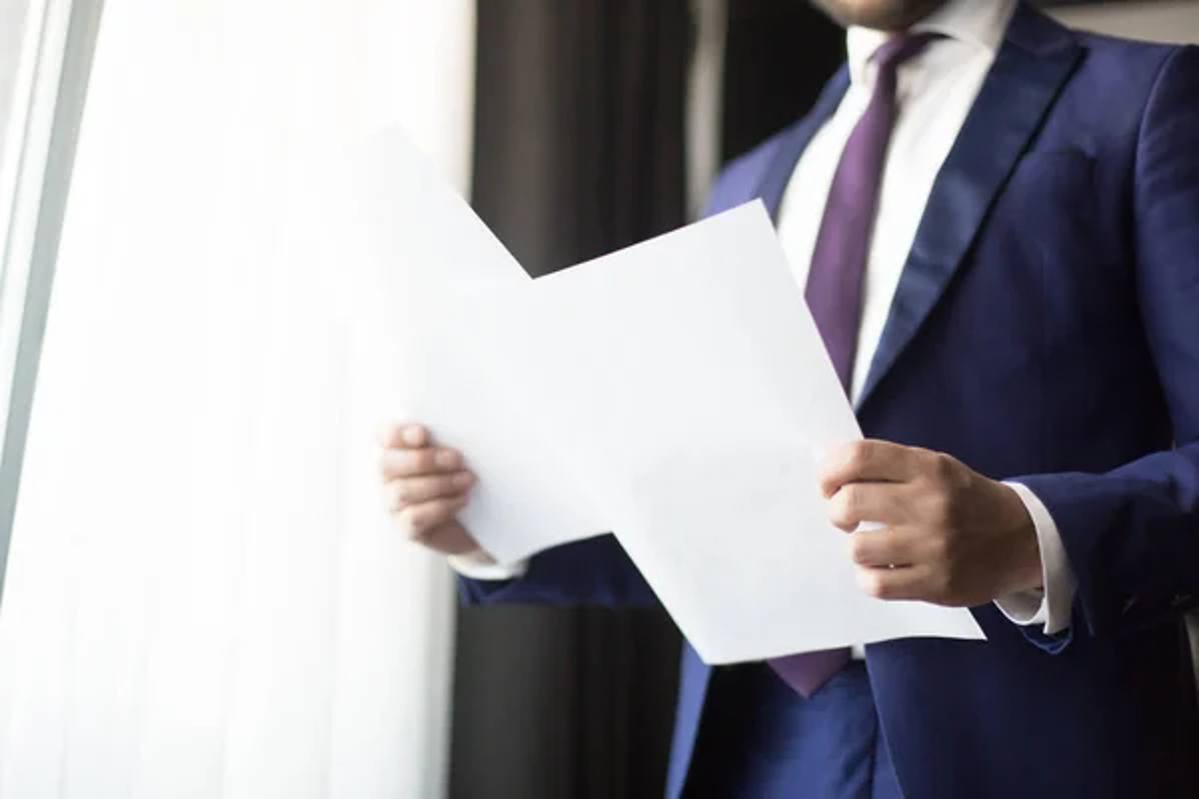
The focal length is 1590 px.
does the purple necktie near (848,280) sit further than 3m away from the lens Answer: no
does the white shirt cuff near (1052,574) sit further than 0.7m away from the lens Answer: yes
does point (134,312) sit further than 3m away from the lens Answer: no
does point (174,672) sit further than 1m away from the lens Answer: yes
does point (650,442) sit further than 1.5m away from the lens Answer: no
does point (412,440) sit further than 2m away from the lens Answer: no
